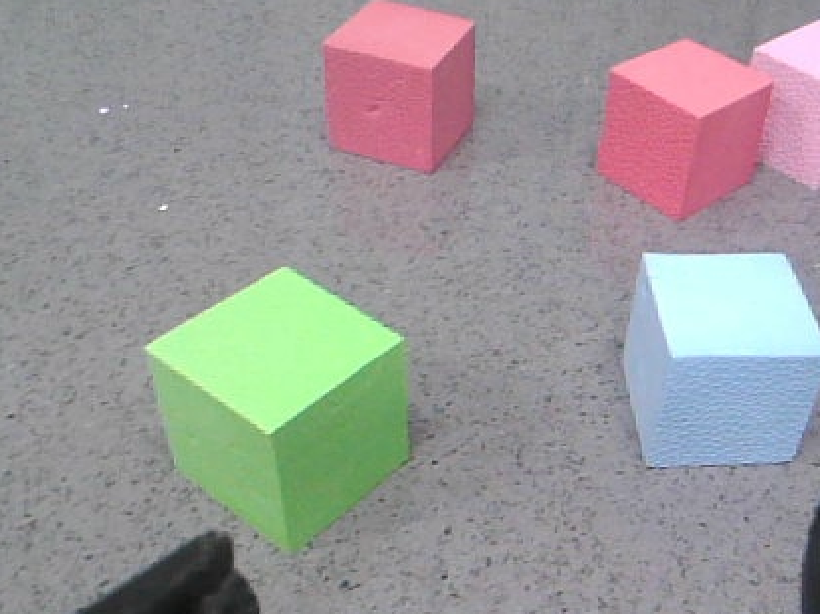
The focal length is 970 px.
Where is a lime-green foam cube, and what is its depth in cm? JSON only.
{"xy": [280, 387], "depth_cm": 30.8}
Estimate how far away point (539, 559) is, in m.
0.344
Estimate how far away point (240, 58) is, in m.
0.594
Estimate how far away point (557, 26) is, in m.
0.660
